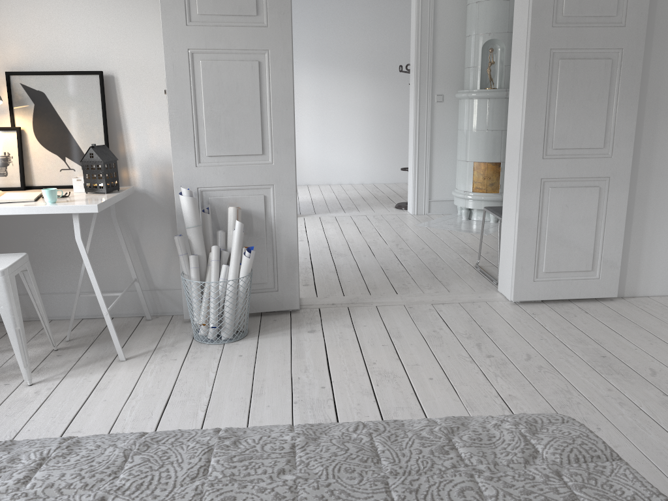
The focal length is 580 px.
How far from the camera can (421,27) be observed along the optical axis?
6068mm

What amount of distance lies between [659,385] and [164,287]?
2597 mm

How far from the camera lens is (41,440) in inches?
43.8

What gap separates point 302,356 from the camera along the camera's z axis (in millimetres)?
2847

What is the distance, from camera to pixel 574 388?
2.49m

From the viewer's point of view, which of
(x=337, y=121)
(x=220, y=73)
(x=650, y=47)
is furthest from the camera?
(x=337, y=121)

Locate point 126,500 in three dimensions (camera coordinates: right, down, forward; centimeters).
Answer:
(-32, 38, 88)

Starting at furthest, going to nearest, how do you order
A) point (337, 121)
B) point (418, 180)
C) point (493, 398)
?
point (337, 121), point (418, 180), point (493, 398)

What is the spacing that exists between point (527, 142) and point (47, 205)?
8.31 ft

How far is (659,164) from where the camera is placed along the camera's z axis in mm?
3473

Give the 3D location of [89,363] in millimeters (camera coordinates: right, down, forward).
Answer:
(-1187, 555, 2803)

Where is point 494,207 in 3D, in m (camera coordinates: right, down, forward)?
(1.18, -0.30, 4.25)

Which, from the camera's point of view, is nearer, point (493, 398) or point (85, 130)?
point (493, 398)

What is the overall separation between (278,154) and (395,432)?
2337mm

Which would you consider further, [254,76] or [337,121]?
[337,121]

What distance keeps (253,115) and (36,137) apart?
1.16 metres

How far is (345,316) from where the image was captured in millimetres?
3378

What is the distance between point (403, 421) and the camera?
3.87 feet

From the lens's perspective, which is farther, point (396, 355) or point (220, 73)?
point (220, 73)

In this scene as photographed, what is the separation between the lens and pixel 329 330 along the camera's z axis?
10.4 feet

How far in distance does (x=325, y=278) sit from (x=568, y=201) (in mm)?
1695

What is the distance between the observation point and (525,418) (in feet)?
3.82

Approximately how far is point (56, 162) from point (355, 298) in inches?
74.8
